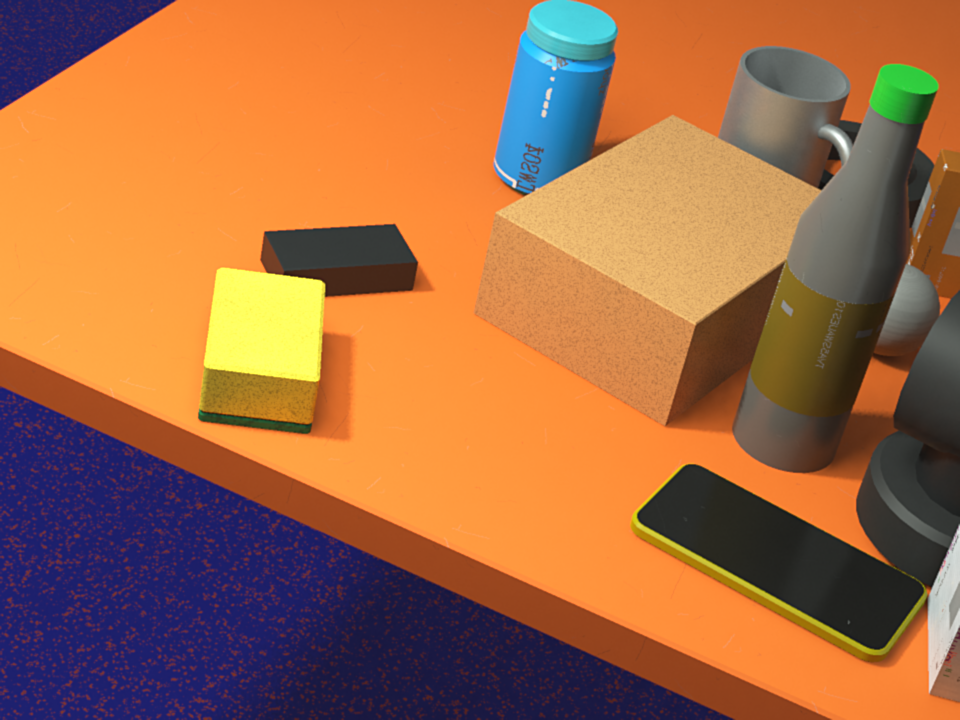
What's the z-distance of the box at pixel [343, 258] from the camera? [cm] Roughly is fine. Use a full sentence. -> The picture puts the box at pixel [343, 258] at a depth of 113 cm.
What's the z-distance of the jar at pixel [555, 94] from the camera? [cm] Roughly is fine. Use a full sentence. -> The picture puts the jar at pixel [555, 94] at a depth of 121 cm.
What's the z-distance of the sponge at pixel [263, 351] from the camera? [cm] Roughly is fine. Use a full sentence. -> The picture puts the sponge at pixel [263, 351] at a depth of 102 cm.
What's the z-distance of the spot at pixel [488, 267] from the camera? [cm] Roughly is fine. Use a full sentence. -> The picture puts the spot at pixel [488, 267] at a depth of 112 cm.
What's the z-distance of the spot at pixel [828, 169] from the camera? [cm] Roughly is fine. Use a full sentence. -> The picture puts the spot at pixel [828, 169] at a depth of 137 cm.
What's the z-distance of the spot at pixel [658, 179] from the camera? [cm] Roughly is fine. Use a full sentence. -> The picture puts the spot at pixel [658, 179] at a depth of 117 cm.
Figure out whether the spot at pixel [730, 551] or the spot at pixel [417, 632] is nearer the camera. Use a full sentence. -> The spot at pixel [417, 632] and the spot at pixel [730, 551] differ in depth, and the closer of them is the spot at pixel [730, 551].
What's the length of the vector from the box at pixel [343, 258] to the sponge at pixel [263, 351]? [cm] Roughly is fine. Reply in plain English. -> Straight-line distance, the box at pixel [343, 258] to the sponge at pixel [263, 351]: 13 cm.
